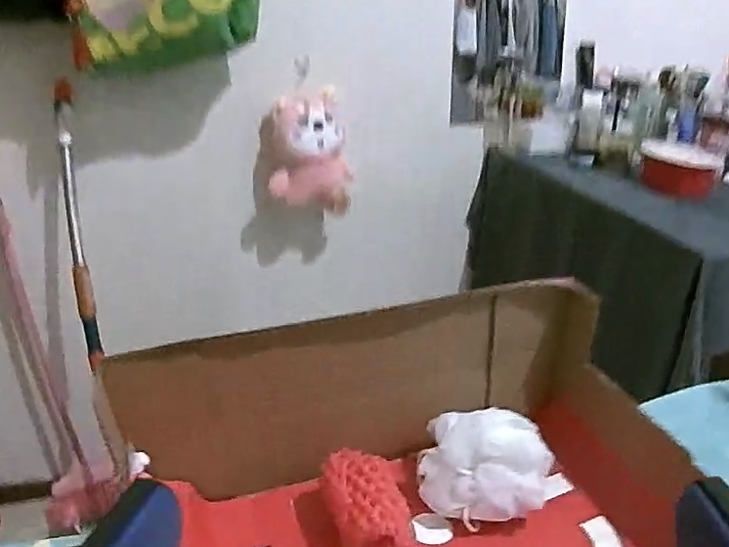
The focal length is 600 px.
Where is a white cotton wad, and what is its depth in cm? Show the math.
Position in the image: (487, 469)
Endpoints: (417, 474), (552, 461)
Apparent size = √((552 − 417)² + (474 − 461)²) = 136 px
Physical size ≈ 9.5 cm
Depth = focal length × physical size ÷ apparent size = 600 × 9.5 ÷ 136 = 41.9 cm
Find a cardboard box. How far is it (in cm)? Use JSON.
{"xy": [363, 381], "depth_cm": 42.3}
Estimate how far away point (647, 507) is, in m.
0.40
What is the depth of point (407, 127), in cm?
126.1
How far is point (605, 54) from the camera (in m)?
1.36
